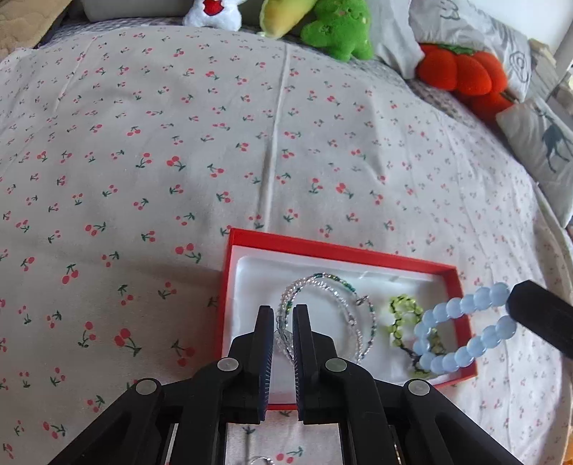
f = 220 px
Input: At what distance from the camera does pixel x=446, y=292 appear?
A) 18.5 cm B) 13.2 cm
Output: A
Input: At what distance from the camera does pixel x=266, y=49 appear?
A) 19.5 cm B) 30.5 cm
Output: B
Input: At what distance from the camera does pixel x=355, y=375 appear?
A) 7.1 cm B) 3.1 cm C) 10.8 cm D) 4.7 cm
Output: A
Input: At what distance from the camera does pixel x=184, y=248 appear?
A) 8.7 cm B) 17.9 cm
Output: B
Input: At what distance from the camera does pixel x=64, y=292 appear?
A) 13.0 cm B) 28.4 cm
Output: A
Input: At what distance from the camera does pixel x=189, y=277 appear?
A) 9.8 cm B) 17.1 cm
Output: B
